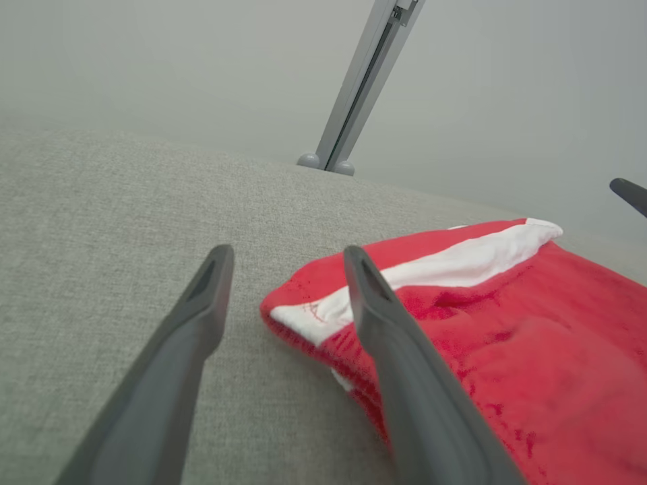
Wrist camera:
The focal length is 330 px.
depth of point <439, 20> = 47.1 cm
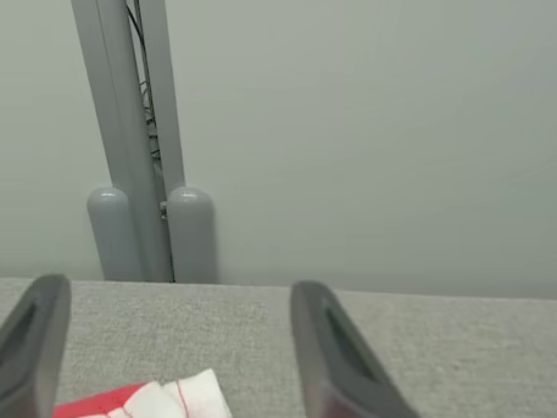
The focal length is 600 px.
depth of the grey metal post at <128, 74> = 44.3 cm
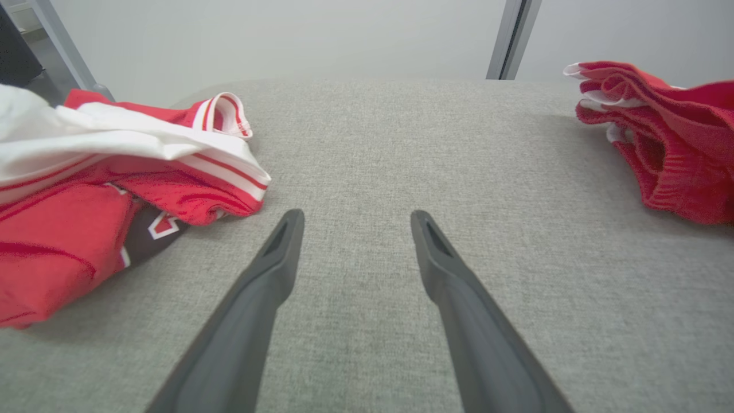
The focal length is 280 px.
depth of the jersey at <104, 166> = 14.6 cm
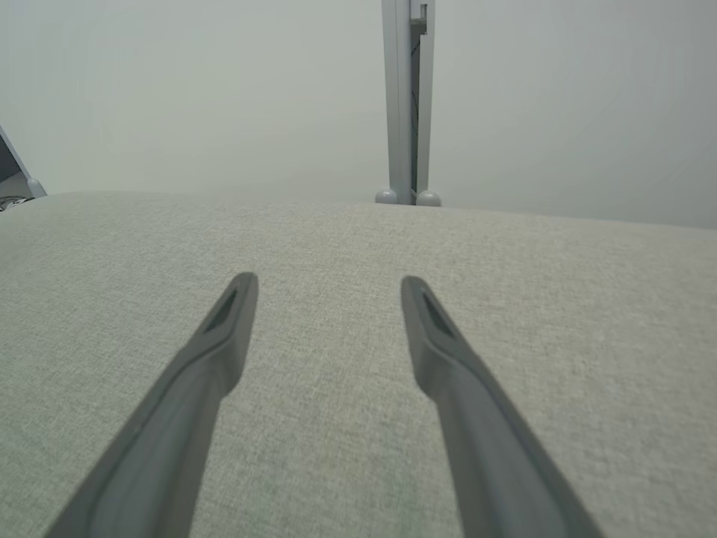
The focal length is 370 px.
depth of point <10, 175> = 162.7 cm
